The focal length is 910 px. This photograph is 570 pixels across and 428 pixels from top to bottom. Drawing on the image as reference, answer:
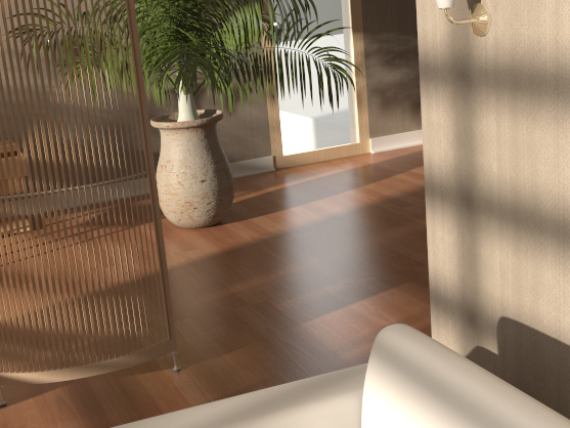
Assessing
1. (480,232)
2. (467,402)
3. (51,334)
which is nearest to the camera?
(467,402)

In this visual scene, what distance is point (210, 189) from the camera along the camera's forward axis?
5748mm

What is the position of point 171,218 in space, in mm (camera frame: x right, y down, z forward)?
(-740, 30, 5867)

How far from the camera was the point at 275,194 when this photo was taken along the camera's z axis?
262 inches

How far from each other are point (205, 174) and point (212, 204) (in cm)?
20

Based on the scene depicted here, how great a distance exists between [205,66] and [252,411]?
3023 mm

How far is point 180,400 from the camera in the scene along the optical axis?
3504mm

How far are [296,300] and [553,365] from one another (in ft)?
7.48

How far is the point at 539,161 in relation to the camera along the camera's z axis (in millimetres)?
2189

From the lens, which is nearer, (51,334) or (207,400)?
(207,400)

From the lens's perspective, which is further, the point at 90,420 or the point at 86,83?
the point at 86,83

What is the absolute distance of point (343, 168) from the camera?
730 cm

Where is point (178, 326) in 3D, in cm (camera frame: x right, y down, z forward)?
(-50, 53, 427)

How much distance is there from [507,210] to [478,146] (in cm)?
18

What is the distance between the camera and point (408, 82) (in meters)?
7.82

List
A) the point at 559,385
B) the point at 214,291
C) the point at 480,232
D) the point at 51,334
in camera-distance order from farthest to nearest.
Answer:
1. the point at 214,291
2. the point at 51,334
3. the point at 480,232
4. the point at 559,385

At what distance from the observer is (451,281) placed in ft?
8.66

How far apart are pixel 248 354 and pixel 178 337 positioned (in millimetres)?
412

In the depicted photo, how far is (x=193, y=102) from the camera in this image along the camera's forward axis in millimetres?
5849

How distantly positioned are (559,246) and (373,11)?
5.64m

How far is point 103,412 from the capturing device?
345 cm

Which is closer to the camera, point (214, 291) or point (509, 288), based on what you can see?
point (509, 288)

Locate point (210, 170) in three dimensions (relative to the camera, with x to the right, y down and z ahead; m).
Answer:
(-0.48, -0.28, 5.74)
